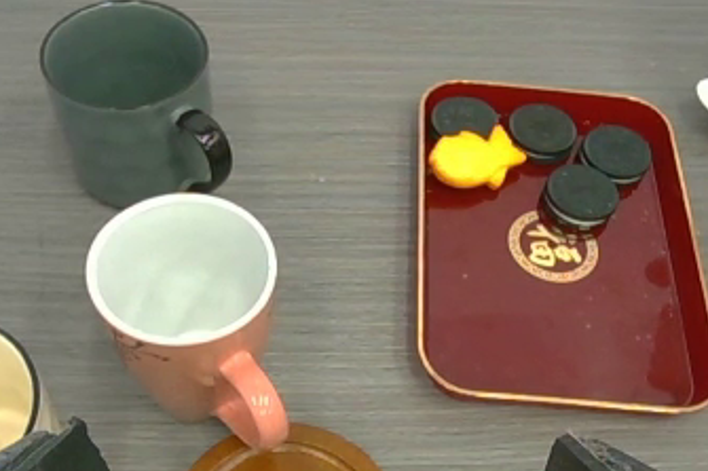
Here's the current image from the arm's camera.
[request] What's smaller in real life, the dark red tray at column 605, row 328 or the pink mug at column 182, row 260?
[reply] pink mug
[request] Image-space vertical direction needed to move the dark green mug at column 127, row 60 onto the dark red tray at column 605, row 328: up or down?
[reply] down
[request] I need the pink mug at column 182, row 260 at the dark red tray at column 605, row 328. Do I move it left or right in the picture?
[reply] right
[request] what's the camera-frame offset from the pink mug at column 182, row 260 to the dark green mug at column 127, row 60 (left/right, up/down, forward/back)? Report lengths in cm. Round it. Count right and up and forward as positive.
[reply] -5, 13, 8
